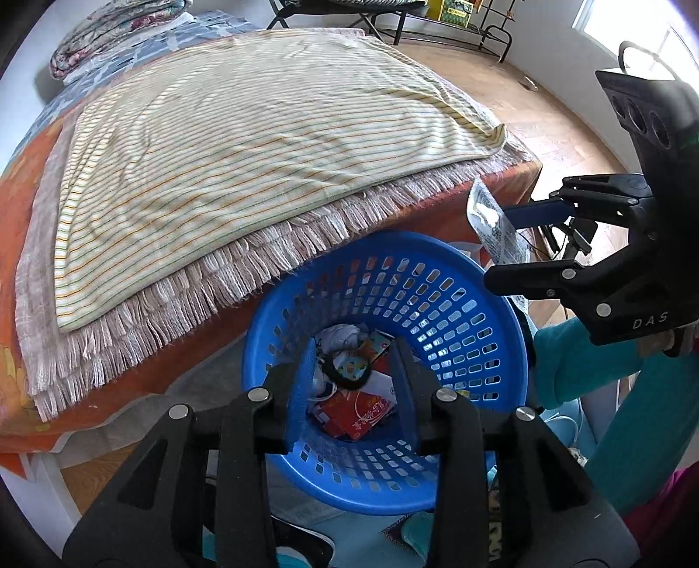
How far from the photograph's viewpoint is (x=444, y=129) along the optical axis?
0.263 m

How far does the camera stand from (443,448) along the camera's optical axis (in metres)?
0.061

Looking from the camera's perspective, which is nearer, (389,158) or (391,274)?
(389,158)

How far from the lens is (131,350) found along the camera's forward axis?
0.410ft

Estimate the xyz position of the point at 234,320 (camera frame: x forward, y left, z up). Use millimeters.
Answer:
(179, 83, -32)

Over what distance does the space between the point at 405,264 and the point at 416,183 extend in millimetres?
96

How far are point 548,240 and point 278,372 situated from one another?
0.824 metres

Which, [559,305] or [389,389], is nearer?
[389,389]

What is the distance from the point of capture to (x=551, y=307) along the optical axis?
1.815 ft

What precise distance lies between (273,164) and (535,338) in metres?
0.480

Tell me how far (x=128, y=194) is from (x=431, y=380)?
247 mm

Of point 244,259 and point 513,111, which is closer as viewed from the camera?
point 244,259

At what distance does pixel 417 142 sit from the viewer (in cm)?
23.6

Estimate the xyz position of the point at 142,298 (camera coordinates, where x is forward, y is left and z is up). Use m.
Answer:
(0.134, 0.133, -0.015)

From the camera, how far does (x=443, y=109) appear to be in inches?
11.19

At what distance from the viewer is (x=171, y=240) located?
0.499 ft

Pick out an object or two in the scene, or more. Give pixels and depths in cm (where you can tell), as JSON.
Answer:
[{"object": "sachet", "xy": [493, 223], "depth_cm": 14.9}, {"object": "red printed packet", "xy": [362, 414], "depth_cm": 36.9}, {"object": "teal sleeve", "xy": [612, 349]}, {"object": "round blue basket", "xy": [437, 306], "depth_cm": 31.7}]

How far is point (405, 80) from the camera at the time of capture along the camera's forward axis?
1.037 feet
